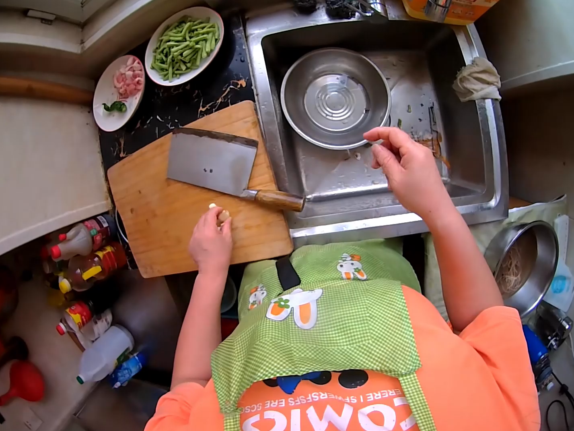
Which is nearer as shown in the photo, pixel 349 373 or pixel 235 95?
pixel 349 373

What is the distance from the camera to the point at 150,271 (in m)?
0.57

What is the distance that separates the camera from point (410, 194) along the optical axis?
0.792 feet

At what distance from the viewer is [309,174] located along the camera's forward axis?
0.69 m

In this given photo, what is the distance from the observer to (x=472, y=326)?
227 mm

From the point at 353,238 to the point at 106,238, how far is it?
62.0 centimetres

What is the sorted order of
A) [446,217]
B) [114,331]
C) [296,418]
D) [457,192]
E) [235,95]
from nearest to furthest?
[296,418]
[446,217]
[235,95]
[457,192]
[114,331]

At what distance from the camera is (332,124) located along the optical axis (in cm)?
64.2

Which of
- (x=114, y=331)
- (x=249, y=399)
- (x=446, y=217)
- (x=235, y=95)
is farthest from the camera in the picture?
(x=114, y=331)

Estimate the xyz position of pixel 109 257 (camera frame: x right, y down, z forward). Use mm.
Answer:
(-470, 103, 526)

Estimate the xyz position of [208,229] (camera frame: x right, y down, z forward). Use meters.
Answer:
(-0.134, 0.023, 0.407)

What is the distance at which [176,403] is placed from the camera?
0.677ft

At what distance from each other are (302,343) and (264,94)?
1.460 feet

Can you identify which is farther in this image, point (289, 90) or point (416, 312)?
point (289, 90)

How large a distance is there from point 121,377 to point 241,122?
93.1cm

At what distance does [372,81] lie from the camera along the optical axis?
0.57m

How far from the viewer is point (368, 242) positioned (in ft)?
1.47

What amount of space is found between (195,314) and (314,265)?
0.21 metres

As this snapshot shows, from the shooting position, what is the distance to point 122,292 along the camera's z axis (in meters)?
0.68

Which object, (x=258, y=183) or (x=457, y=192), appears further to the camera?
(x=457, y=192)

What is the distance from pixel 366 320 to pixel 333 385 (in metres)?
0.07

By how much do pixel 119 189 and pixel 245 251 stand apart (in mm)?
373

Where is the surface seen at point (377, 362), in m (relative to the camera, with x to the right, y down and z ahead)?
(0.082, 0.131, 0.184)
